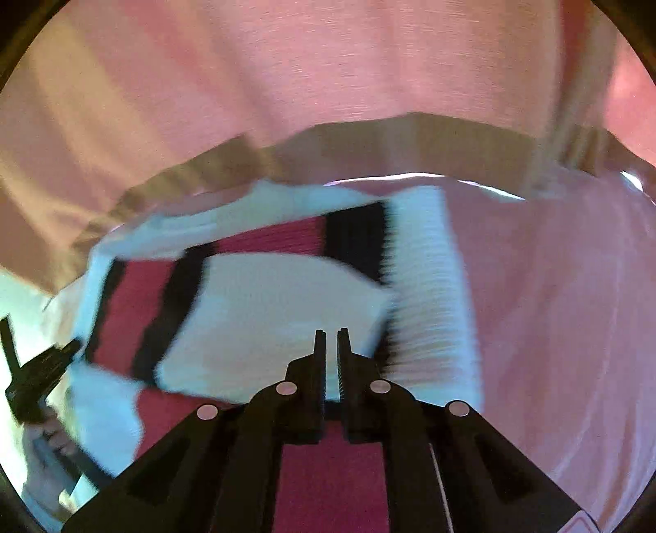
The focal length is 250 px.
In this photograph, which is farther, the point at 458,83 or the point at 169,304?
the point at 169,304

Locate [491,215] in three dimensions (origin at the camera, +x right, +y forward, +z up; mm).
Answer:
(176, 223, 65)

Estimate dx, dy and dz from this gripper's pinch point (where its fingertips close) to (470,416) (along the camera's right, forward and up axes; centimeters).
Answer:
(4.3, -7.0, -0.6)

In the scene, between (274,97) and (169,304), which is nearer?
(274,97)

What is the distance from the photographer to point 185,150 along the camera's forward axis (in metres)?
0.231

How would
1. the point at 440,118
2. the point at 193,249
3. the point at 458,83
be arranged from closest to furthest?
1. the point at 458,83
2. the point at 440,118
3. the point at 193,249

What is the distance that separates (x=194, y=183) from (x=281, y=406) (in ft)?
1.011

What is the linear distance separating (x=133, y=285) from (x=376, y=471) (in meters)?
0.368

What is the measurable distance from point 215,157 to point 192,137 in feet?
0.129

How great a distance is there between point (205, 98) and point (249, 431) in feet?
0.869

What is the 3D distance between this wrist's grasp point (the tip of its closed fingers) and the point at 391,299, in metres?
0.095

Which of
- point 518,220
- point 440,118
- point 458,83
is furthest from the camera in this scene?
point 518,220

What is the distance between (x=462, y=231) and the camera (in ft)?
0.730

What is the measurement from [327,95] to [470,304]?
7.98 inches

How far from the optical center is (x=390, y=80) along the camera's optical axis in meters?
0.146

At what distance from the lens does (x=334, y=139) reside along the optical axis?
19.5cm

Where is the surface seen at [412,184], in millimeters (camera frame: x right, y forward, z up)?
(96, 258, 102)

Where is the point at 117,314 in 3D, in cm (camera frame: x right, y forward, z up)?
(-29.9, 27.0, -5.4)

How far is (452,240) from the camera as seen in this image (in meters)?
0.220

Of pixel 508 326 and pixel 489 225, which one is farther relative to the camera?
pixel 489 225

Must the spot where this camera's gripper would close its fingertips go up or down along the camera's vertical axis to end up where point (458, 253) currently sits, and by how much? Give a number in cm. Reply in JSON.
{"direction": "up", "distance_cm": 5.8}

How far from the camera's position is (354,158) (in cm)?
21.4

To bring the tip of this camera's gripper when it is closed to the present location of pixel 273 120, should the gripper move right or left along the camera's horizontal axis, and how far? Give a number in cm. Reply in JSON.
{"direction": "left", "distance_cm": 4.5}

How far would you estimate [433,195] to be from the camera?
0.247 m

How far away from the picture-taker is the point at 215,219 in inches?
12.18

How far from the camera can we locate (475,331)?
175mm

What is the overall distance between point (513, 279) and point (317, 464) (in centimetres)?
22.6
